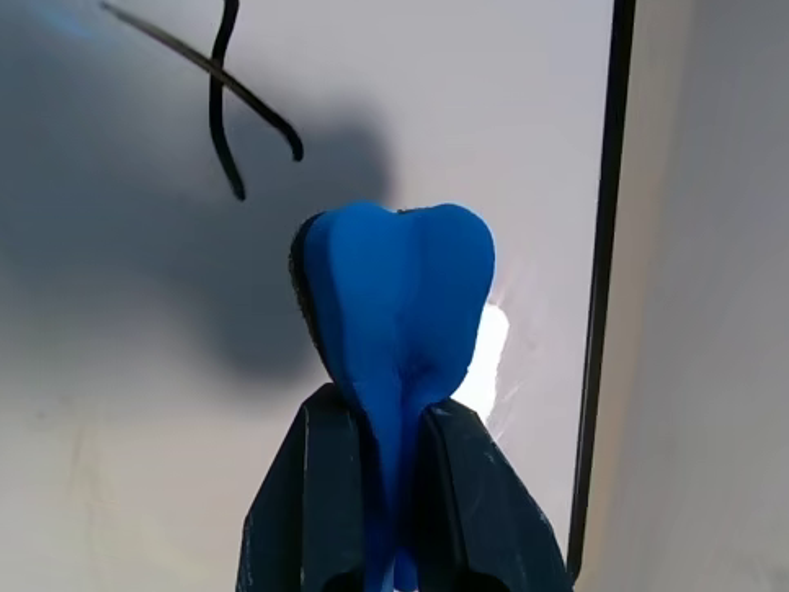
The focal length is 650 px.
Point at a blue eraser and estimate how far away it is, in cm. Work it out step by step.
Position in the image: (396, 285)
Opposite edges: (394, 213), (394, 587)
Apparent size = 587 - 213 = 374 px
True size ≈ 6.6 cm
Distance = focal length · true size / apparent size = 650 · 6.6 / 374 = 11.5 cm
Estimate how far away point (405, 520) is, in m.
0.11
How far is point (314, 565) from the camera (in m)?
0.08
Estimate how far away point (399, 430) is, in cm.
11.0
